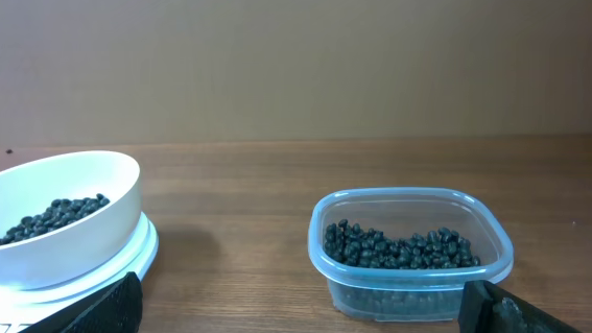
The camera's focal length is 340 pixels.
Need to know the nearer one: the surface at 492,156 or the surface at 337,215.
=> Closer: the surface at 337,215
How far is the surface at 488,172 from where the picture was taken? (in millimetres)
=> Close to 492 mm.
What's the z-distance of the surface at 444,142 from the camera? (in millimetres)
=> Roughly 590 mm.
Order the surface at 117,201 and the surface at 127,10 by distance to the camera: which is closest?
=> The closer one is the surface at 117,201.
At what distance from the camera does the surface at 149,251 appear? (in millimetres)
=> Close to 356 mm.
